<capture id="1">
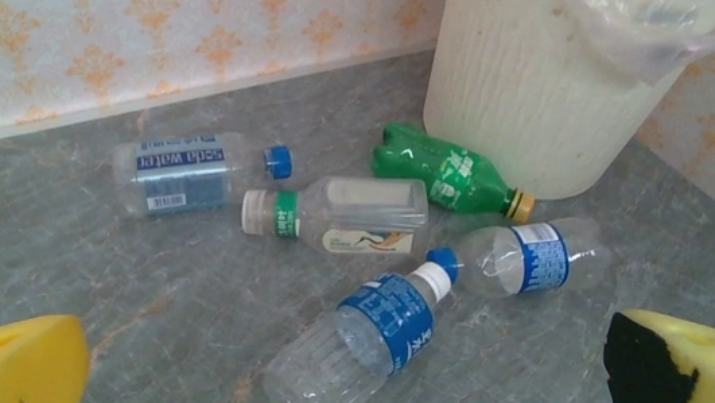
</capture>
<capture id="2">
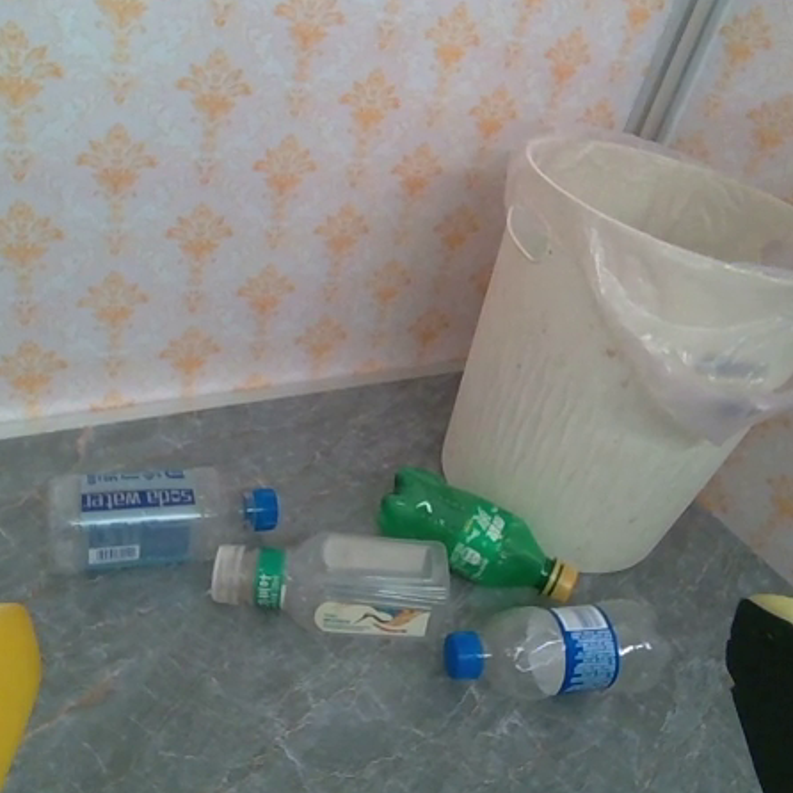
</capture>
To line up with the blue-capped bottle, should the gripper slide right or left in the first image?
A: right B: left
B

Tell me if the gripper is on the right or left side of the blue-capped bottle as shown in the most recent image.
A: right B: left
A

